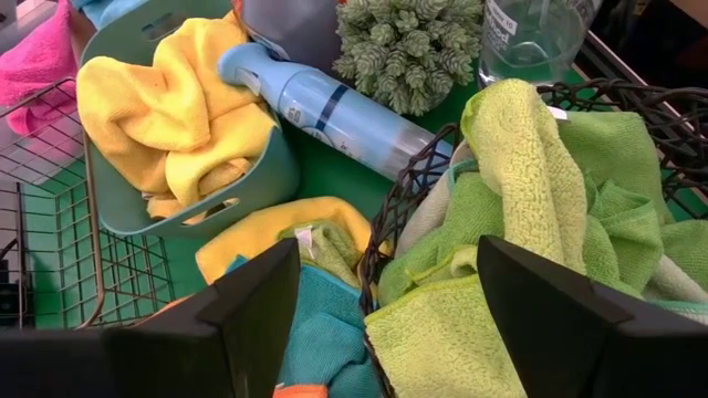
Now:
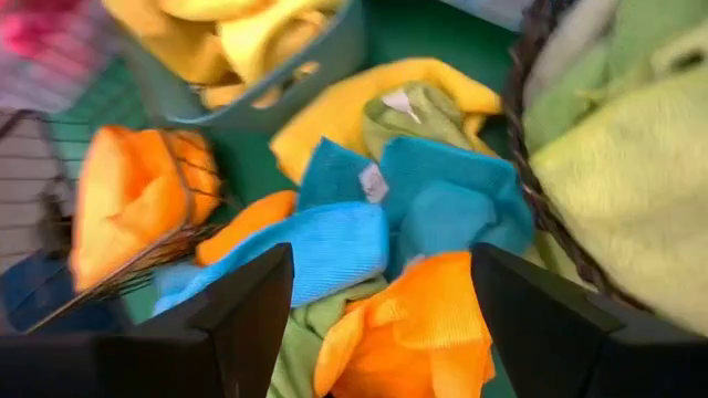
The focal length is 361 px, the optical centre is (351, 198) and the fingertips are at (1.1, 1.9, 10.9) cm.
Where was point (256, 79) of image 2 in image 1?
[188, 201]
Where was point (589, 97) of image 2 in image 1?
[411, 277]
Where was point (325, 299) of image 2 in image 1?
out of view
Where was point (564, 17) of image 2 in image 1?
[422, 201]
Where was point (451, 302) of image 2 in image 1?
out of view
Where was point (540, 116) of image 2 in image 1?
[387, 280]
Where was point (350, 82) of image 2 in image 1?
[272, 211]
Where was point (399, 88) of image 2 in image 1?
[309, 224]
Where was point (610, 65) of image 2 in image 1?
[438, 251]
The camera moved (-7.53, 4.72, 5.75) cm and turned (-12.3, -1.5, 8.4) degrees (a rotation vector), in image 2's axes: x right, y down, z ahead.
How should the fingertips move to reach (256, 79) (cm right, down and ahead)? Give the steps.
Same point in image 1: (188, 201)
Lens distortion: small
Without the rotation = (188, 201) rotated by (12.3, 1.5, -8.4) degrees = (194, 147)
Parallax in y = 147 - 79 = 68 px
Pixels from centre = 147 - 198 = -51 px
Depth = (focal length * move down - pixels from centre * move ahead) / parallax = (361 * 4.72 - (-51) * 5.75) / 68 = (1703.92 - (-293.25)) / 68 = 1997.17 / 68 = 29.4 cm
Right of the camera ≈ -7.8 cm
Down from the camera ≈ -9.8 cm
Offset = (right, down, depth) - fingertips = (-7.8, -9.8, 29.4) - (1.1, 1.9, 10.9) = (-8.9, -11.7, 18.5) cm
Between the fingers? no
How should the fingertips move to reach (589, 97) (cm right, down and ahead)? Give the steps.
Same point in image 1: (411, 277)
Lens distortion: small
Without the rotation = (411, 277) rotated by (12.3, 1.5, -8.4) degrees = (425, 189)
Parallax in x = 425 - 589 = -164 px
Pixels from centre = 425 - 351 = 74 px
Depth = (focal length * move right - pixels from centre * move ahead) / parallax = (361 * (-7.53) - 74 * 5.75) / (-164) = (-2718.33 - 425.5) / (-164) = -3143.83 / (-164) = 19.2 cm
Right of the camera = (x - centre x) * depth / focal length = (589 - 351) * 19.2 / 361 = 12.7 cm
Down from the camera = (y - centre y) * depth / focal length = (97 - 198) * 19.2 / 361 = -5.4 cm
Offset = (right, down, depth) - fingertips = (12.7, -5.4, 19.2) - (1.1, 1.9, 10.9) = (11.6, -7.3, 8.3) cm
Between the fingers? no
